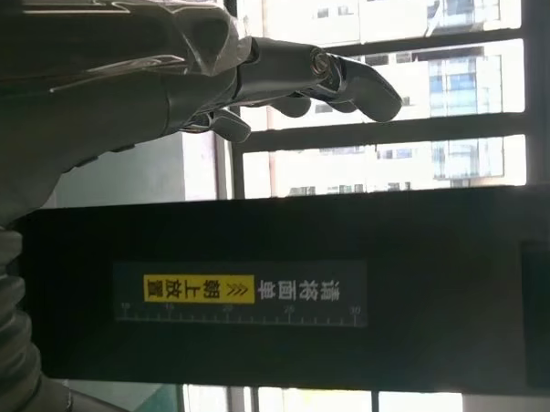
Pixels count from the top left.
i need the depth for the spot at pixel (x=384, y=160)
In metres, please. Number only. 2.83
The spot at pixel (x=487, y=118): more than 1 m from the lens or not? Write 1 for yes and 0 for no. 1
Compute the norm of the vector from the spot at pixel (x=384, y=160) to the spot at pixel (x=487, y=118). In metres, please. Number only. 0.74
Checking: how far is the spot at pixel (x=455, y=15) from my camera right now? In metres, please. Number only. 2.60
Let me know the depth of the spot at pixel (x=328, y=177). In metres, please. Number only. 2.96
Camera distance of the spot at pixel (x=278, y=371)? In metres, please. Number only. 0.30
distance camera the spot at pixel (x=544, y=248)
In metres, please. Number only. 0.25
